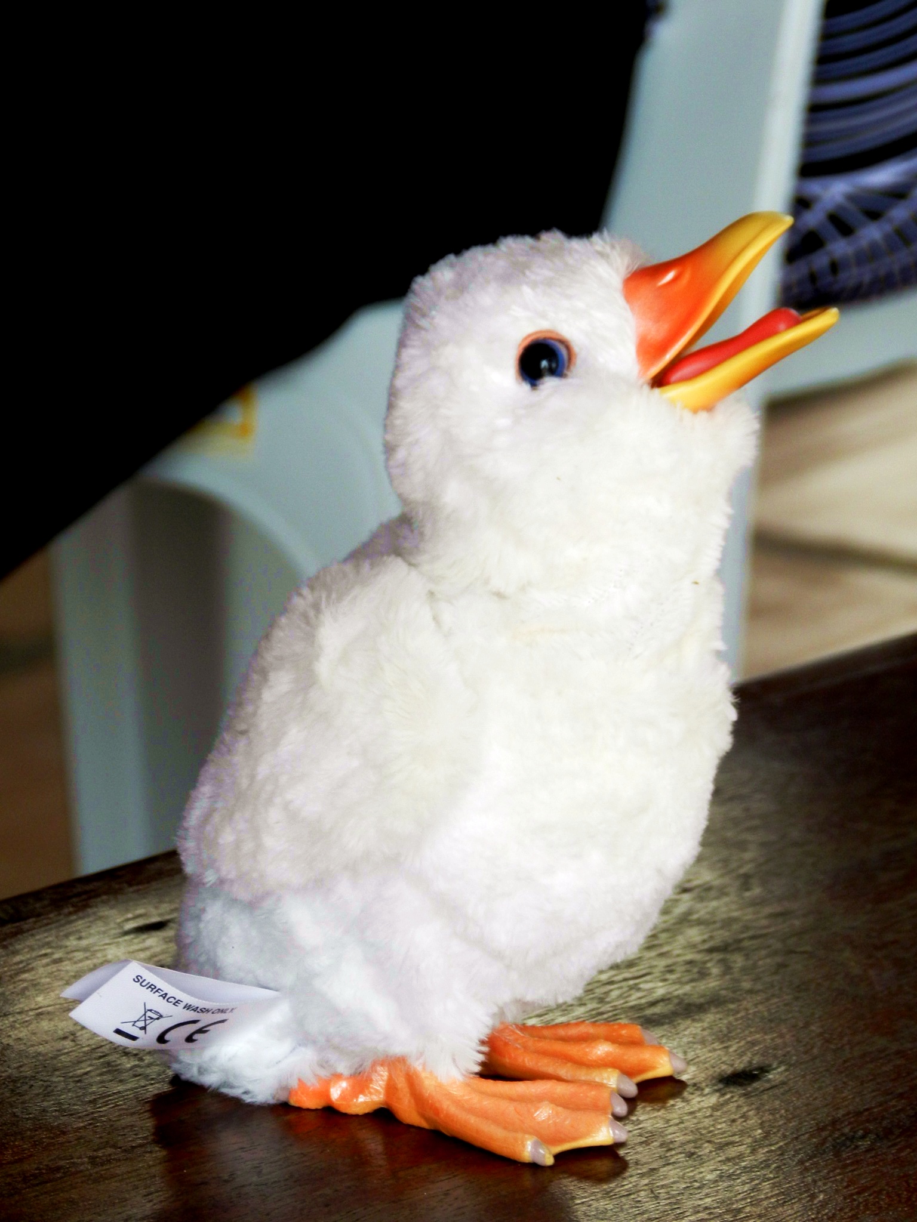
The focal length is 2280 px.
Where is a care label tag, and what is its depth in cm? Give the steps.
Pixel: (164, 1006)
Opposite edges: (61, 996), (274, 1003)
Size in pixels = √((274 - 61)² + (1003 - 996)²) = 213 px
True size ≈ 4.3 cm
Distance from the camera = focal length · true size / size in pixels = 2280 · 4.3 / 213 = 46.0 cm
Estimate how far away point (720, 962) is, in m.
0.554
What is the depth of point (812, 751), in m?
0.680
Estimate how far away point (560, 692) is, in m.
0.452
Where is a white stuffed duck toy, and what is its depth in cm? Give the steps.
Pixel: (488, 704)
Opposite edges: (363, 1107), (634, 249)
Size in pixels = √((634 - 363)² + (1107 - 249)²) = 900 px
True size ≈ 17.9 cm
Distance from the camera = focal length · true size / size in pixels = 2280 · 17.9 / 900 = 45.3 cm
